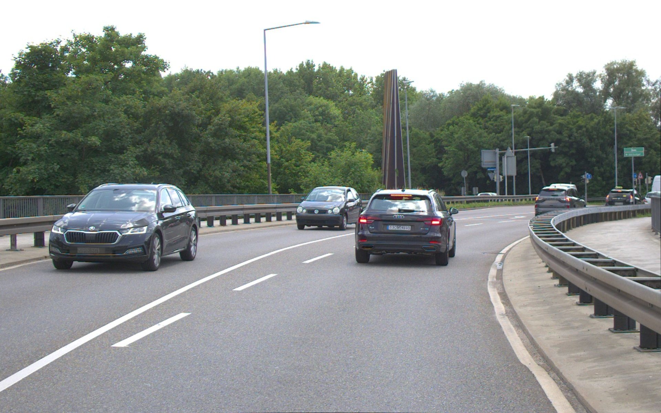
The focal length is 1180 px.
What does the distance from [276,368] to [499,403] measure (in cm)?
230

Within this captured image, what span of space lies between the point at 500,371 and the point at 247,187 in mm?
45862

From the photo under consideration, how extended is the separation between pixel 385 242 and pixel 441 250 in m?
1.02

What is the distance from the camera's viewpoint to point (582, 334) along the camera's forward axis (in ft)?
38.3

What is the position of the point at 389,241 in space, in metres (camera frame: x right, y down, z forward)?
(1.12, 0.71, 21.44)

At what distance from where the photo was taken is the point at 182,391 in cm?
871

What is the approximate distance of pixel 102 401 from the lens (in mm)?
8272

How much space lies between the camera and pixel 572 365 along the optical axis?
986 centimetres

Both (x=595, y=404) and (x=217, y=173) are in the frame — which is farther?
(x=217, y=173)

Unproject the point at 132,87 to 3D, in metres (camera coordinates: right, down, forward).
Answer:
(-8.95, -5.23, 54.00)

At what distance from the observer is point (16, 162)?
57.1 metres

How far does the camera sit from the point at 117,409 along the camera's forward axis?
801 cm

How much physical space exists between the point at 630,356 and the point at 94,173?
1634 inches

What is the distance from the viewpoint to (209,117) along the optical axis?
5169 centimetres

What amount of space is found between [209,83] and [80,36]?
743 centimetres

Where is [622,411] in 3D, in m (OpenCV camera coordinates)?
(1.95, 1.38, 7.84)

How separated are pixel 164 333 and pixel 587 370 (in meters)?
4.50

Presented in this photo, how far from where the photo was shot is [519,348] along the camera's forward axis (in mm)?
11222

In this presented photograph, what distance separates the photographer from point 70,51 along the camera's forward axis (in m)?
54.6

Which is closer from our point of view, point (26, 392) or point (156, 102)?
point (26, 392)

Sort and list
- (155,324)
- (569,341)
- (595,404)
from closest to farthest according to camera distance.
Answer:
(595,404), (569,341), (155,324)

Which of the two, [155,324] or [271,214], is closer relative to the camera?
[155,324]

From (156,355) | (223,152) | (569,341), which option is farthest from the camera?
(223,152)
